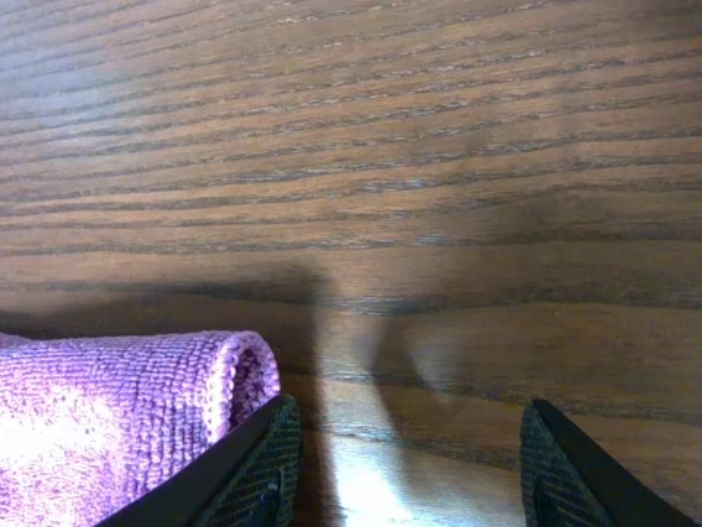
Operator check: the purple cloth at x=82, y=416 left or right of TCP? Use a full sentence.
To bring the tool in line with the purple cloth, nudge it left.
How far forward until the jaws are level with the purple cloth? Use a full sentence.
Ignoring sideways offset, the purple cloth is ahead of the fingertips along the gripper's axis by 0.9 cm.
